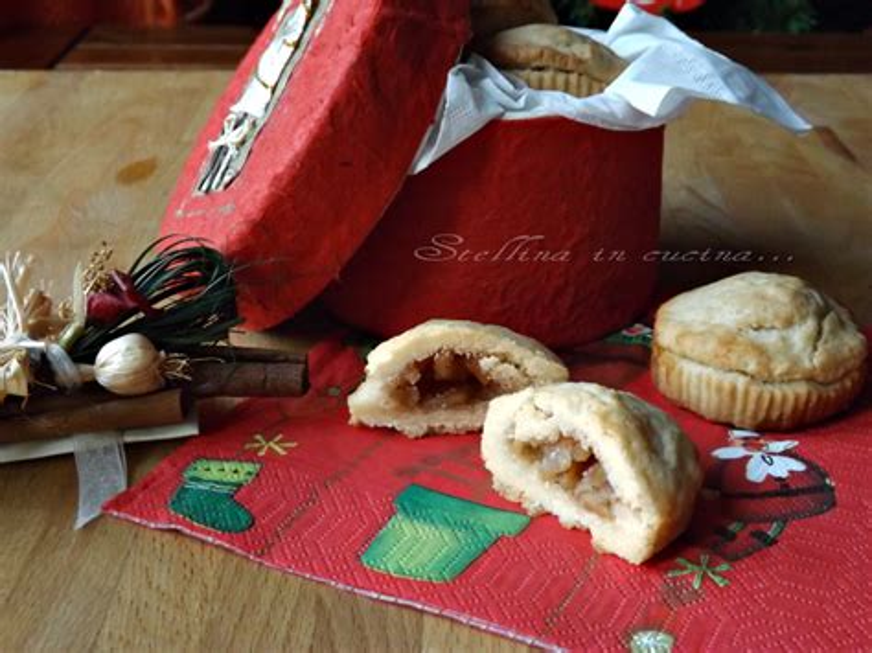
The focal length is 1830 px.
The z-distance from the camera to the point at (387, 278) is 28.0 inches.
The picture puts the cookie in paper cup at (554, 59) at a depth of 26.8 inches.
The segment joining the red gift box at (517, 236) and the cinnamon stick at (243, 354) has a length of 4.5 inches.
